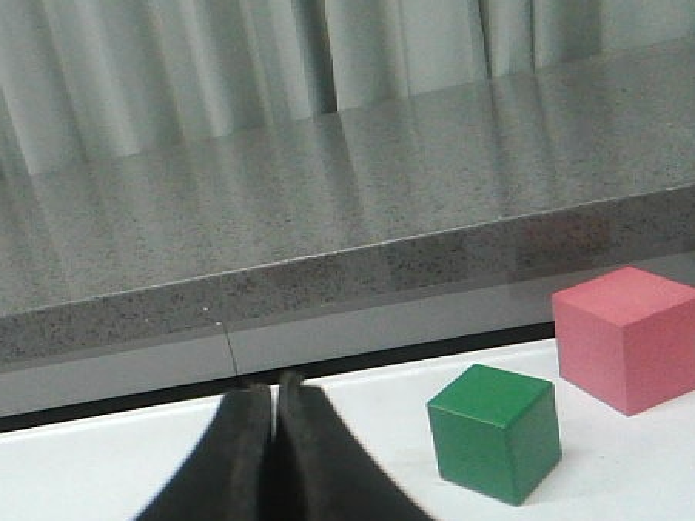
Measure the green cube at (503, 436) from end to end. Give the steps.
True span ≈ 7.4 cm
Endpoints: (429, 418), (560, 450)
Apparent span = sqrt((560 - 429)^2 + (450 - 418)^2) = 135 px
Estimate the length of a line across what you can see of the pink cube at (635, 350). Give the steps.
True span ≈ 9.1 cm
Endpoints: (626, 267), (642, 410)
Apparent span = sqrt((642 - 626)^2 + (410 - 267)^2) = 144 px
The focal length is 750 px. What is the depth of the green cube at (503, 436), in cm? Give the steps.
Distance from the camera = focal length * true span / apparent span = 750 * 7.4 / 135 = 41.1 cm
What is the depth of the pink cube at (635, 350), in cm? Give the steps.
Distance from the camera = focal length * true span / apparent span = 750 * 9.1 / 144 = 47.4 cm
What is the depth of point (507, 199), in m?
0.556
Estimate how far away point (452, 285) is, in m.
0.540
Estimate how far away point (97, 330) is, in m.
0.568
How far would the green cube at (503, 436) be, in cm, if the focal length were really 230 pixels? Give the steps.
Distance from the camera = focal length * true span / apparent span = 230 * 7.4 / 135 = 12.6 cm
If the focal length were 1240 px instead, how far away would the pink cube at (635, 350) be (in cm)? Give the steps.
Distance from the camera = focal length * true span / apparent span = 1240 * 9.1 / 144 = 78.4 cm
